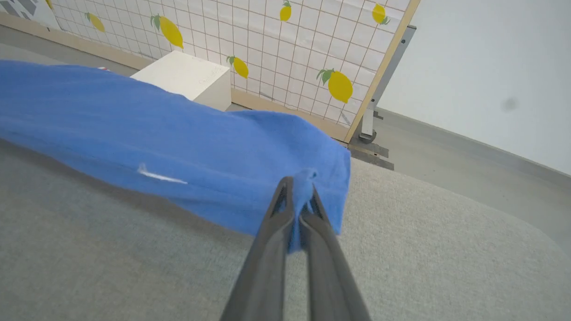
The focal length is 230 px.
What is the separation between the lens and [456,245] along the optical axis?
232mm

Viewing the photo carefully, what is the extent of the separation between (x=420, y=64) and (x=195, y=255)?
85.7cm

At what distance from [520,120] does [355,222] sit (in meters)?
0.927

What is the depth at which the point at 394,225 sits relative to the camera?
0.234 m

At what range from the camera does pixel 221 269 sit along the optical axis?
17.6 centimetres

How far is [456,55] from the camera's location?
692 millimetres

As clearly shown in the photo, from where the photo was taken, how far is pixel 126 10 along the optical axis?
76.2 cm

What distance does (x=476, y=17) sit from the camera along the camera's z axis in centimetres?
61.1

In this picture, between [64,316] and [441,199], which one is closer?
[64,316]

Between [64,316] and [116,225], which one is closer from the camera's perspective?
[64,316]

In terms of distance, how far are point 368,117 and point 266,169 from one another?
0.747 m

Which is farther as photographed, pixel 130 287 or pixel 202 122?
pixel 202 122

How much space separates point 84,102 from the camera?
0.720ft

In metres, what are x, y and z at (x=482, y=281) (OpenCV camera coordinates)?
(0.187, 0.115, 0.208)

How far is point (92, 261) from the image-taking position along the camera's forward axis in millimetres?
164

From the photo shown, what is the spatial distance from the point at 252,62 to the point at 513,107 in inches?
34.44

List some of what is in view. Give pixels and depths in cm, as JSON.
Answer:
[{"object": "white box", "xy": [185, 76], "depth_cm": 72.2}, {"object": "garment", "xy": [166, 144], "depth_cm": 18.0}, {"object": "lemon-print grid screen", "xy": [269, 38], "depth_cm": 67.4}]

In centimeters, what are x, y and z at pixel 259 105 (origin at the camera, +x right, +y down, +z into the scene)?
(-9.3, -20.5, 85.7)
